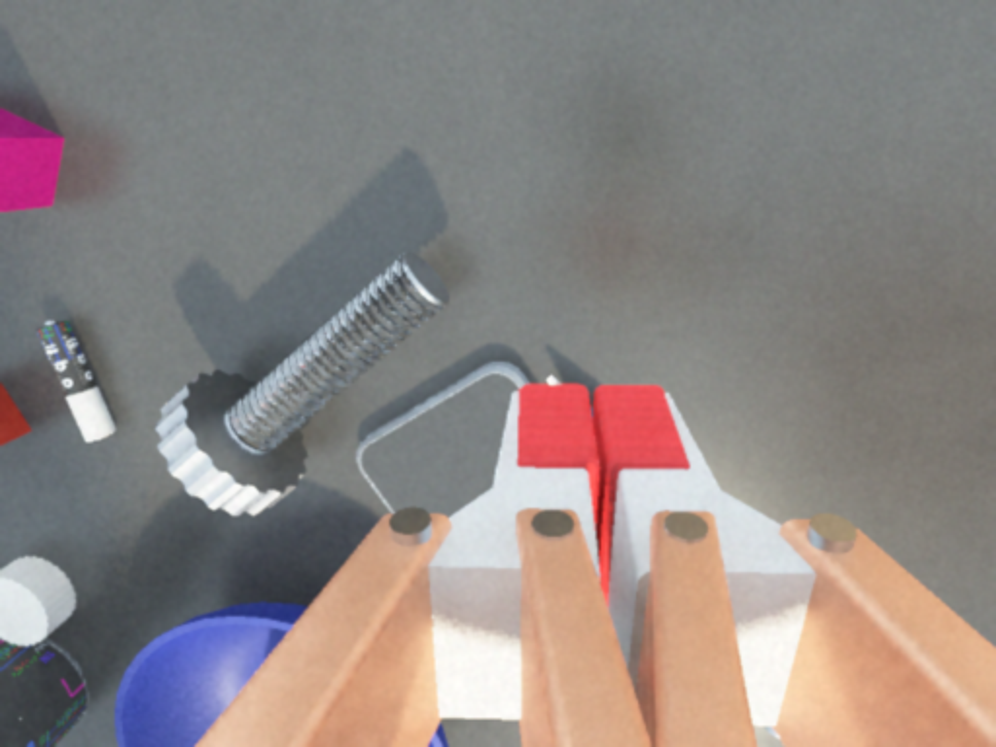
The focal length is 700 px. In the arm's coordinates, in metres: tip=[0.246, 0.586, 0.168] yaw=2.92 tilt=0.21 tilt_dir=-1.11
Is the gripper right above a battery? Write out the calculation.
Battery: at (76, 380)
Spot straight below the gripper: (605, 300)
Offset right in the picture ≈ -0.187 m
Offset up in the picture ≈ -0.035 m
Picture right, in the arm's axes = (cos(yaw), sin(yaw)) = (cos(2.92), sin(2.92)) = (-0.976, 0.220)
Picture up, in the arm's axes = (-sin(yaw), cos(yaw)) = (-0.220, -0.976)
Move = offset right × picture right + offset up × picture up = -0.187 × (-0.976, 0.220) + (-0.035) × (-0.220, -0.976) = (0.190, -0.007) m
Target = tip + move = (0.246, 0.586) + (0.190, -0.007) = (0.436, 0.579) m
Length of the move = √(0.190² + (-0.007)²) = 0.190 m
Lined up (within 0.02 m)? 0.190 ≥ 0.02, so no
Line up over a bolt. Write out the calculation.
Bolt: at (251, 426)
Spot straight below the gripper: (605, 300)
Offset right in the picture ≈ -0.107 m
Offset up in the picture ≈ -0.038 m
Picture right, in the arm's axes = (cos(yaw), sin(yaw)) = (cos(2.92), sin(2.92)) = (-0.976, 0.220)
Picture up, in the arm's axes = (-sin(yaw), cos(yaw)) = (-0.220, -0.976)
Move = offset right × picture right + offset up × picture up = -0.107 × (-0.976, 0.220) + (-0.038) × (-0.220, -0.976) = (0.113, 0.014) m
Target = tip + move = (0.246, 0.586) + (0.113, 0.014) = (0.359, 0.600) m
Length of the move = √(0.113² + 0.014²) = 0.114 m
Lined up before the move (within 0.02 m)? 0.114 ≥ 0.02, so no
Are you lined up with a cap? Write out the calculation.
Cap: at (34, 600)
Spot straight below the gripper: (605, 300)
Offset right in the picture ≈ -0.221 m
Offset up in the picture ≈ -0.128 m
Picture right, in the arm's axes = (cos(yaw), sin(yaw)) = (cos(2.92), sin(2.92)) = (-0.976, 0.220)
Picture up, in the arm's axes = (-sin(yaw), cos(yaw)) = (-0.220, -0.976)
Move = offset right × picture right + offset up × picture up = -0.221 × (-0.976, 0.220) + (-0.128) × (-0.220, -0.976) = (0.244, 0.076) m
Target = tip + move = (0.246, 0.586) + (0.244, 0.076) = (0.490, 0.662) m
Length of the move = √(0.244² + 0.076²) = 0.256 m
Lined up (within 0.02 m)? 0.256 ≥ 0.02, so no
